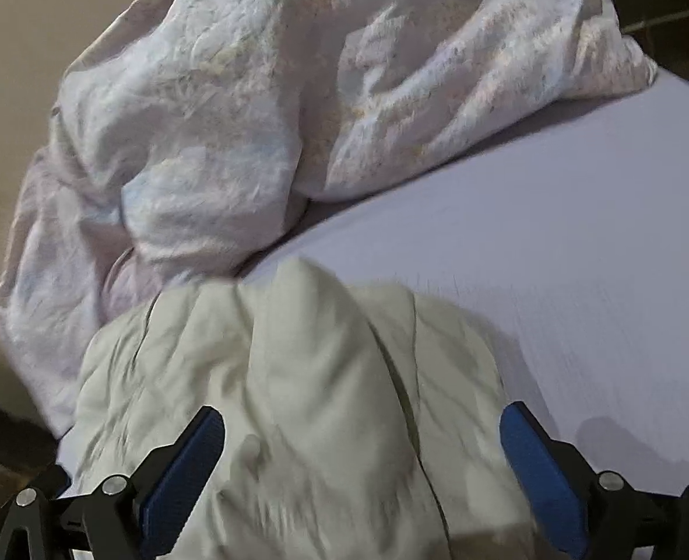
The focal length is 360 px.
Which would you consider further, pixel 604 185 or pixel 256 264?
pixel 256 264

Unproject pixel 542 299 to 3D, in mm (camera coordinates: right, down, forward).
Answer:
(112, 9, 181)

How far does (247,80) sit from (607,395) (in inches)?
12.85

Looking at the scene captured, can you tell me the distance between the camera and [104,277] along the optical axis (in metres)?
0.421

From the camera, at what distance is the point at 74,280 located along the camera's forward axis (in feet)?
1.374

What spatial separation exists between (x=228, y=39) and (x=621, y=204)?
1.037 ft

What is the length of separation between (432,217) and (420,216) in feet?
0.039

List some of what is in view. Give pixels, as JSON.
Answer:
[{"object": "jacket", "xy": [305, 425]}]

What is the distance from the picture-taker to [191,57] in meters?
0.250

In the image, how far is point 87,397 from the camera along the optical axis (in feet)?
0.698

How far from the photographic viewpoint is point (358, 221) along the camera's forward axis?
323 mm

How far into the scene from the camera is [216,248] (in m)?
0.361

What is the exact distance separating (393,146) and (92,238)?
1.303 ft

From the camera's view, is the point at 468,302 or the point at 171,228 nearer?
the point at 468,302

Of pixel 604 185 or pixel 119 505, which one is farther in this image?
pixel 604 185

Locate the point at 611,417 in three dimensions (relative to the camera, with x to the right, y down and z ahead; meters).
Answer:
(0.124, 0.061, 0.124)

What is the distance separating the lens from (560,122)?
0.248 meters

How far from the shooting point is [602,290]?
16.1 centimetres
